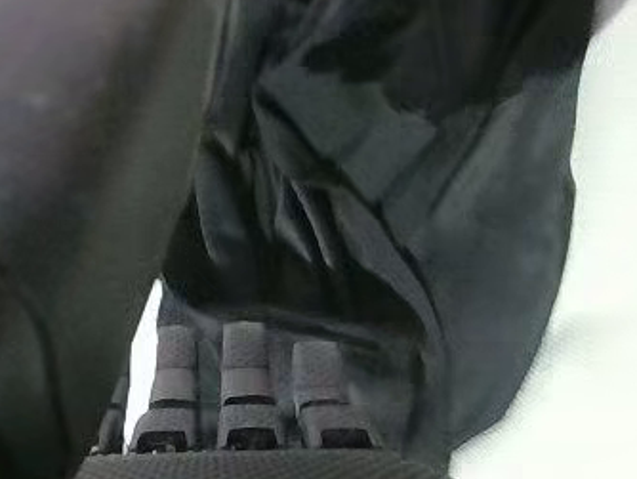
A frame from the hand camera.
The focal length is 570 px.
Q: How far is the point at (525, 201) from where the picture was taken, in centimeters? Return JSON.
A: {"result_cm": 33.4}
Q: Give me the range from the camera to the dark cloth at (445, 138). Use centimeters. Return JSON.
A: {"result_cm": 34.5}
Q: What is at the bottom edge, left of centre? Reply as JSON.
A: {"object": "grey segmented robot fingers"}
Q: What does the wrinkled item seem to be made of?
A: Dark fabric
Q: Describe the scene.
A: A close-up view shows dark, wrinkled fabric-like material filling much of the frame. Grey segmented robot fingers reach in from the bottom edge. A plain white surface is visible along the right side.
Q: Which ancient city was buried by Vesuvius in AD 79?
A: Pompeii
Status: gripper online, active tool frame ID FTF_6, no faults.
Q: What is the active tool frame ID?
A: The active tool frame ID is FTF_6.
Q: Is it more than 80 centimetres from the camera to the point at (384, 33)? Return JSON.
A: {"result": false}
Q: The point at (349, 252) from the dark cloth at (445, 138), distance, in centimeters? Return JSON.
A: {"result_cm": 8.8}
